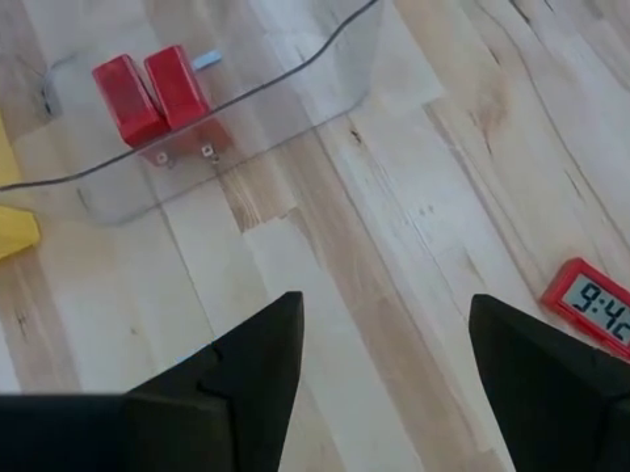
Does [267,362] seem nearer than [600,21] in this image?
Yes

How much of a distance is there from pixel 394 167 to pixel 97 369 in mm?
244

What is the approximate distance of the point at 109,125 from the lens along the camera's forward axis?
0.332 metres

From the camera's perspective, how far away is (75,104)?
0.339 meters

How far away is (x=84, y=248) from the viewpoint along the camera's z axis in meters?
0.314

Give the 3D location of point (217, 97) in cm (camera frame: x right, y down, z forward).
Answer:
(-7.2, -10.4, 32.6)

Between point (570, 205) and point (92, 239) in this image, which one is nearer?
point (570, 205)

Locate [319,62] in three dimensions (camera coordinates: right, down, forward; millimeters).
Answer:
(3, -96, 235)

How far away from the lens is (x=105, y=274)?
308 millimetres

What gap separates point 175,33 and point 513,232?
0.296m

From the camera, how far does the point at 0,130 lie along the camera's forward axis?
0.335 m

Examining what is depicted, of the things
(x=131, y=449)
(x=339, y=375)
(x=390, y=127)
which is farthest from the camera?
(x=390, y=127)

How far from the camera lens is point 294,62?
32.4cm

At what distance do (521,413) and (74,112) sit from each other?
1.198 feet

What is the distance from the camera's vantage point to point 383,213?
0.960 ft

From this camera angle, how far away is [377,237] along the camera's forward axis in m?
0.290

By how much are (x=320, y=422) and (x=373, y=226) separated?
0.133m

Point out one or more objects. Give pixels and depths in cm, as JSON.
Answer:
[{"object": "red digital clock", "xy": [605, 308], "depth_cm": 25.0}]
